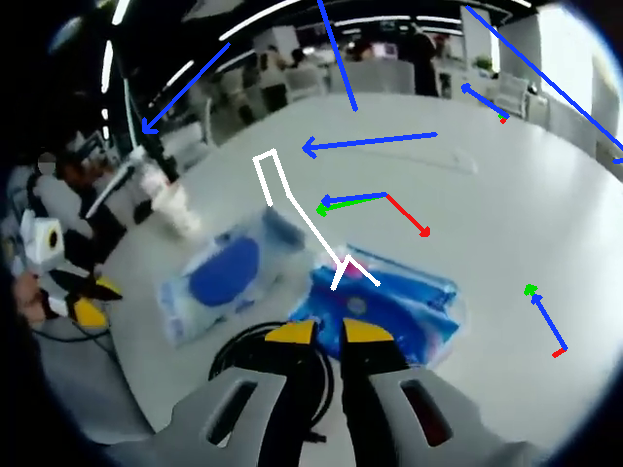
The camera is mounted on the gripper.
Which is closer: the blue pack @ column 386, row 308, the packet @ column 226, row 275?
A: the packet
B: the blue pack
B
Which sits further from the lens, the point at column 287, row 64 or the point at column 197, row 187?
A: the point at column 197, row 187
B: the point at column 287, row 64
B
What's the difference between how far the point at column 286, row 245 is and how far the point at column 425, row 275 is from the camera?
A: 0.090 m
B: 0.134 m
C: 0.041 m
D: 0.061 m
C
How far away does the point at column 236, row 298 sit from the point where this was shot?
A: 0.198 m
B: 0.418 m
A
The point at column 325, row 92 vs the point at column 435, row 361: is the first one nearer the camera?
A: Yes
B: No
B
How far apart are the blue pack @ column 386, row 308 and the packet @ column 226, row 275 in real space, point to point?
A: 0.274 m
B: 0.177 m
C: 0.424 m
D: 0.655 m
B
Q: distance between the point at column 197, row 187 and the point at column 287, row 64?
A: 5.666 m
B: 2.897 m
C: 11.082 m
B
